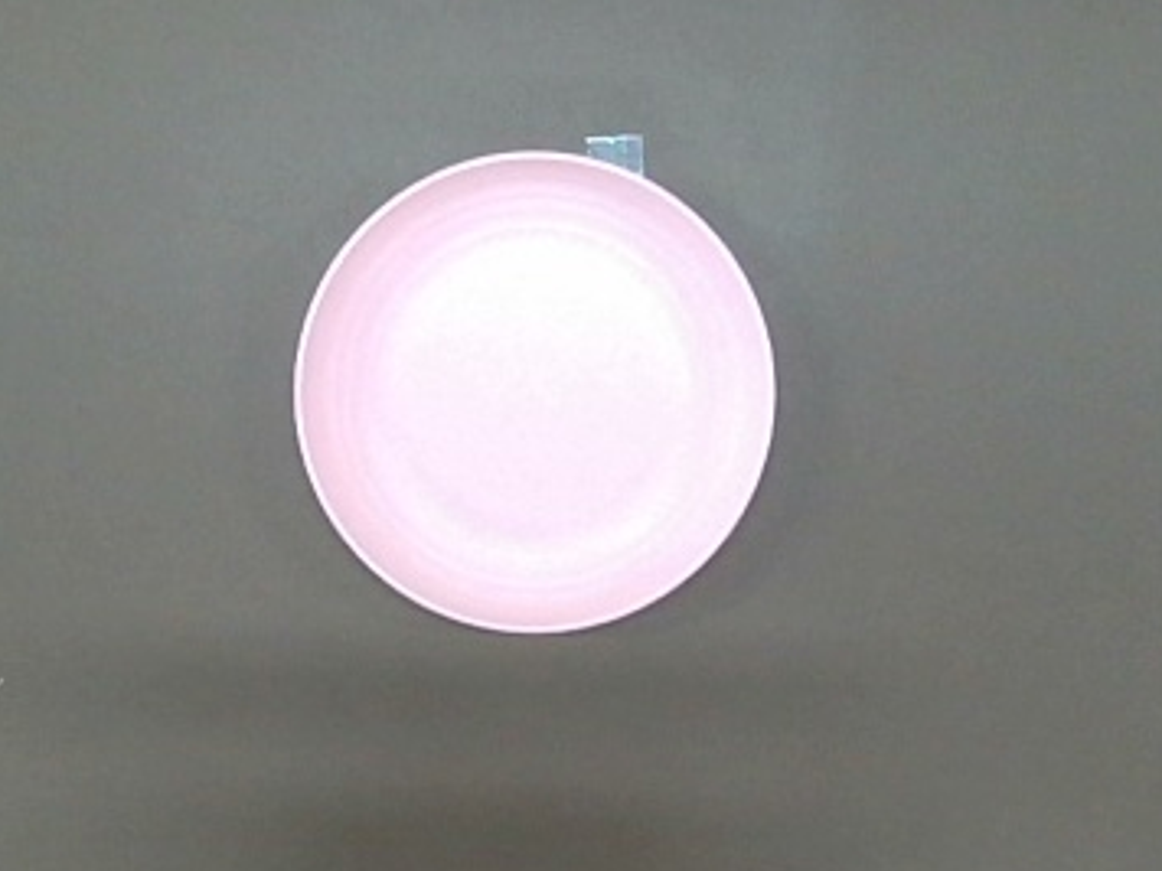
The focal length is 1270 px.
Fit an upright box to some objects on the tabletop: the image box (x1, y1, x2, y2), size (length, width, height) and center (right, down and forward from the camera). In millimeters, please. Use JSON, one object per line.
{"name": "pink plate", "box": [294, 153, 774, 633], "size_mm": [195, 193, 20], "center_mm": [-20, -17, 538]}

